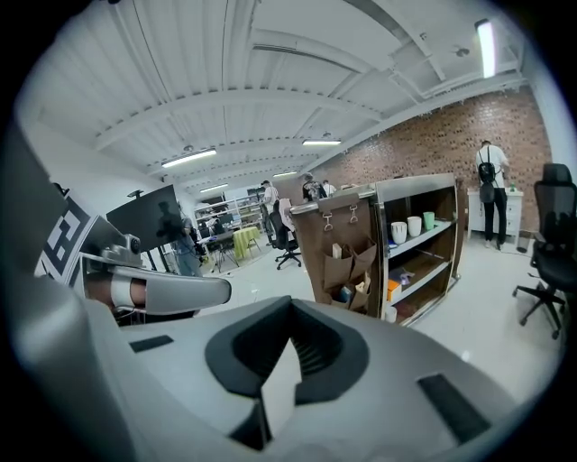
Between the spot at (x=216, y=133) and the pockets at (x=352, y=266), the one that comes first in depth is the pockets at (x=352, y=266).
The camera is separated from the spot at (x=216, y=153) by 3.13 m.
In the comparison between the spot at (x=238, y=208) and the spot at (x=283, y=243), the closer to the camera is the spot at (x=283, y=243).
